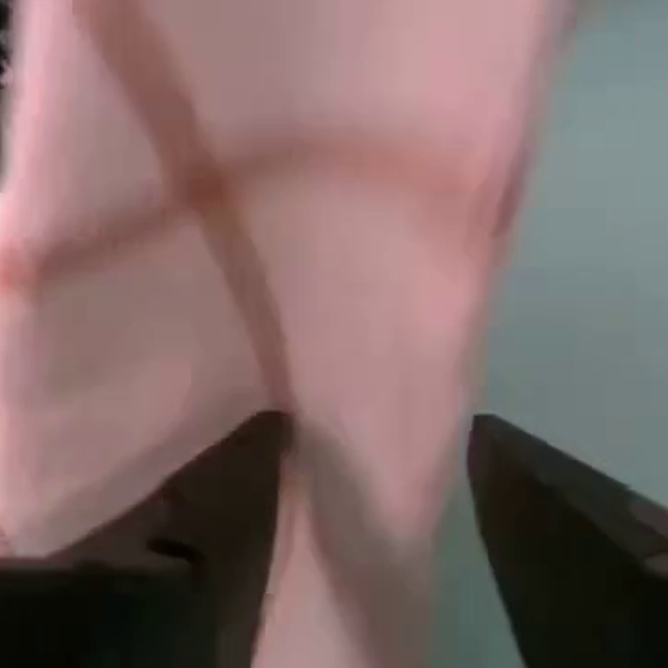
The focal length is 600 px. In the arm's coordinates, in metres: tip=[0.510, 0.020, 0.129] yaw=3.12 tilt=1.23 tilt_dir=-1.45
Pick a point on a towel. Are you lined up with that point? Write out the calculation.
Towel: at (329, 279)
Going straight down, the gripper lands at: (372, 439)
Gap right in the picture ≈ 0.001 m
Gap up in the picture ≈ 0.017 m
Picture right, in the arm's axes = (cos(yaw), sin(yaw)) = (cos(3.12), sin(3.12)) = (-1.000, 0.022)
Picture up, in the arm's axes = (-sin(yaw), cos(yaw)) = (-0.022, -1.000)
Move = gap right × picture right + gap up × picture up = 0.001 × (-1.000, 0.022) + 0.017 × (-0.022, -1.000) = (-0.001, -0.017) m
New position = tip + move = (0.510, 0.020) + (-0.001, -0.017) = (0.509, 0.003) m
Length of the move = √((-0.001)² + (-0.017)²) = 0.017 m
Lined up (within 0.02 m)? 0.017 < 0.02, so yes
